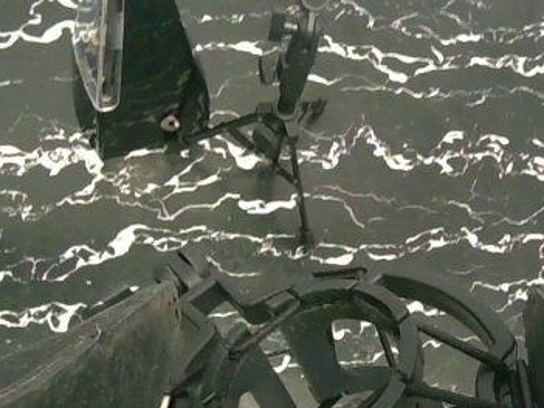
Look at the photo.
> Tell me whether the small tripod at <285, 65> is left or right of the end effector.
left
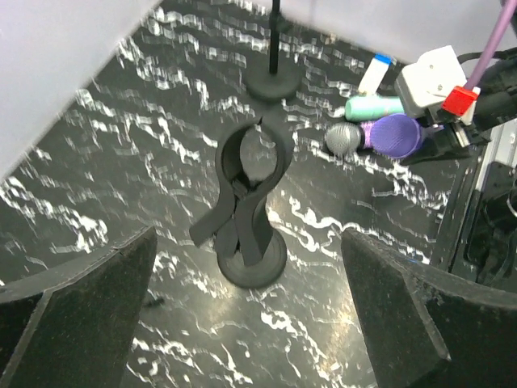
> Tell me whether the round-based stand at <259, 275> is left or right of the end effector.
right
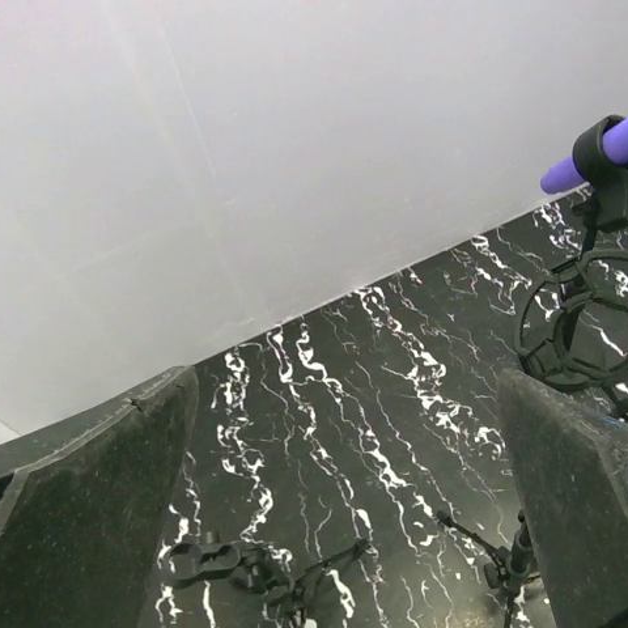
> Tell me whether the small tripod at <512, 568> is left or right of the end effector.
right
